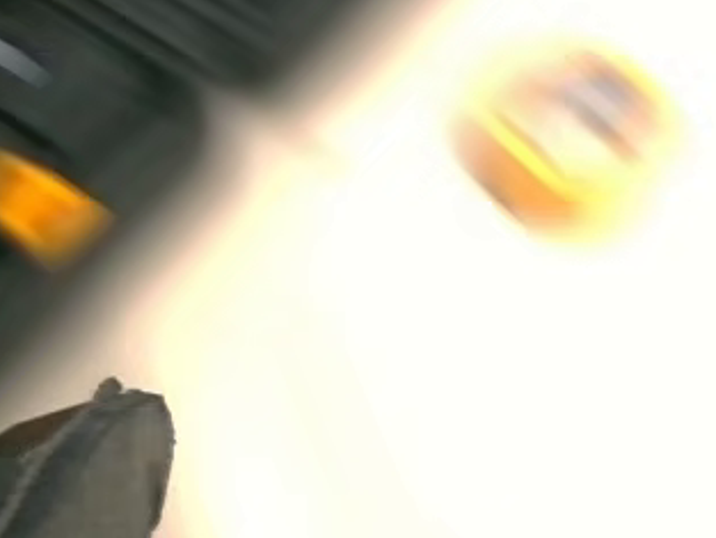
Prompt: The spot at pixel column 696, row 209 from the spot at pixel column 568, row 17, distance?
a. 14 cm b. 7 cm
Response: b

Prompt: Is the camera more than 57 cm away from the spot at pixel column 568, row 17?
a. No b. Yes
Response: a

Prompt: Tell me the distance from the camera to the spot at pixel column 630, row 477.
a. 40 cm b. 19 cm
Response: b

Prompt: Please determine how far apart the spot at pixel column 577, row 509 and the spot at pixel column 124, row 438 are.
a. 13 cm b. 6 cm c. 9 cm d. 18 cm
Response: a

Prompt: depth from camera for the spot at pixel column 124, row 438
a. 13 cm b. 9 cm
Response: b

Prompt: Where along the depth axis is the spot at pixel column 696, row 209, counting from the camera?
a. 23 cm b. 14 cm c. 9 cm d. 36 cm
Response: a

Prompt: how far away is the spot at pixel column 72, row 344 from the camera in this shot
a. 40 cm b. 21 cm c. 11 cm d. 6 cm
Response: b

